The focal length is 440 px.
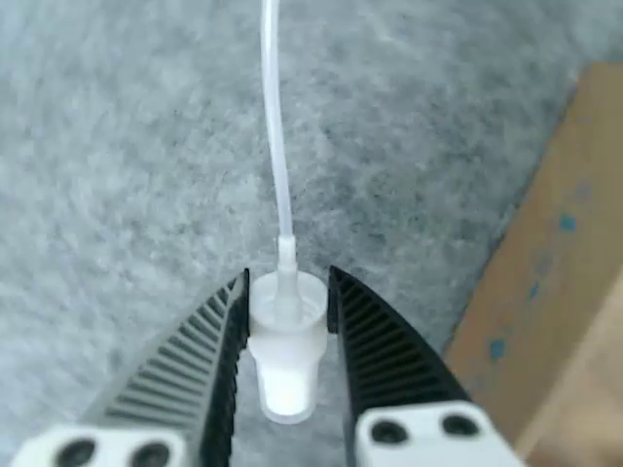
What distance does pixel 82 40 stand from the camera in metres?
0.119

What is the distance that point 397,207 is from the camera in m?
0.144

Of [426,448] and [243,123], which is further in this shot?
[243,123]

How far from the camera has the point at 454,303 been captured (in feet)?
0.524

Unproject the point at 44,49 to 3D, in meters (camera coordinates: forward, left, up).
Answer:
(0.120, 0.071, 0.049)

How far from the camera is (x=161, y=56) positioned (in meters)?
0.121

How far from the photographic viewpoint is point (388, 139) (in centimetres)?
13.4

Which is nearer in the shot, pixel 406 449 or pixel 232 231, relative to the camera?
pixel 406 449

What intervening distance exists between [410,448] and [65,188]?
12.3 cm

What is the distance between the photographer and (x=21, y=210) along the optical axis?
0.462 ft

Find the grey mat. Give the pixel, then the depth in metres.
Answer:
(117,147), 0.131 metres

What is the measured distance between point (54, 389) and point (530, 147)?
0.631 feet

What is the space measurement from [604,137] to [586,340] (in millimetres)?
54

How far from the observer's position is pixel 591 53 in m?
0.132

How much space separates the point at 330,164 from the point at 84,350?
0.373 ft

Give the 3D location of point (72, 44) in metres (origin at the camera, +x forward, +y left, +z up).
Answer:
(0.120, 0.063, 0.050)

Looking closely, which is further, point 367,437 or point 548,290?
point 548,290

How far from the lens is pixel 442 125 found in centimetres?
13.4
